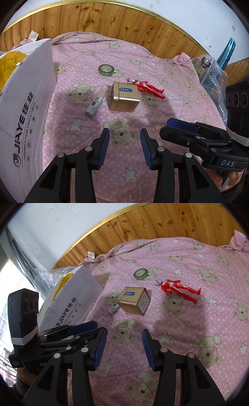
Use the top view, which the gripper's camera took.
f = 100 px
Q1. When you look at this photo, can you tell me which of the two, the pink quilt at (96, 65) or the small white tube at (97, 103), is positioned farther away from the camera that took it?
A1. The pink quilt

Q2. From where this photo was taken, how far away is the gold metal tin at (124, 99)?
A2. 17.3 centimeters

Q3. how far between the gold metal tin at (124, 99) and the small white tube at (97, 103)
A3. 6.0 centimeters

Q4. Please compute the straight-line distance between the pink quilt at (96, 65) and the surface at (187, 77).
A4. 46.7 centimeters

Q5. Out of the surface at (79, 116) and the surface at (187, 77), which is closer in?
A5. The surface at (79, 116)

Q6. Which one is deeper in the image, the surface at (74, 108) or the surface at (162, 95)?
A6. The surface at (162, 95)

